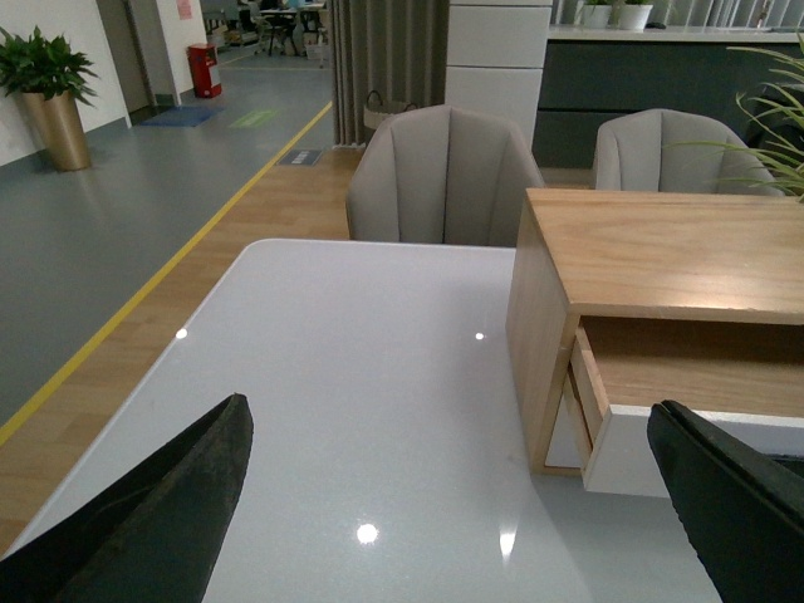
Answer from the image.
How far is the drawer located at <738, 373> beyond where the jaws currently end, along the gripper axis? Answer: About 27.1 centimetres.
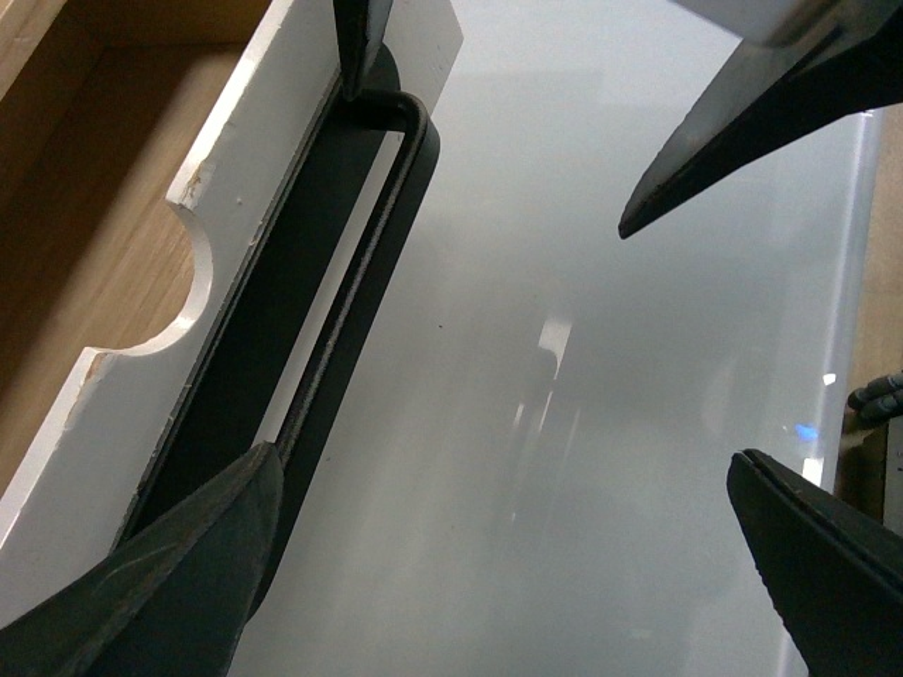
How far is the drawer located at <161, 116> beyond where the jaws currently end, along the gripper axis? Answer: About 22.1 centimetres.
